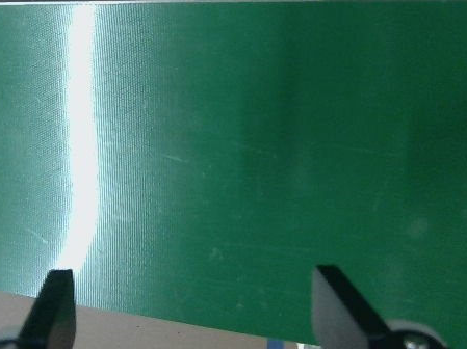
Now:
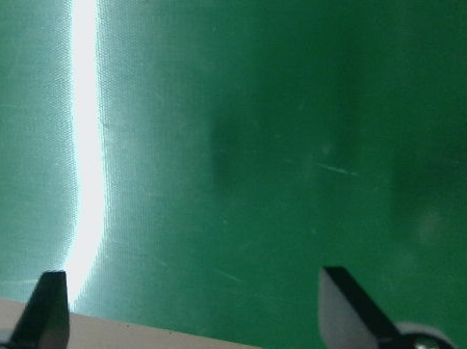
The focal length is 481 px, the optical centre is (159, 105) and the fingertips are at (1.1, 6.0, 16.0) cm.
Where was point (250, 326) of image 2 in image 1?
[249, 317]
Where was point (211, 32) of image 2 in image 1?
[224, 48]
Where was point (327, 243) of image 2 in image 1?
[322, 239]
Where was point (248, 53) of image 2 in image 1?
[258, 66]
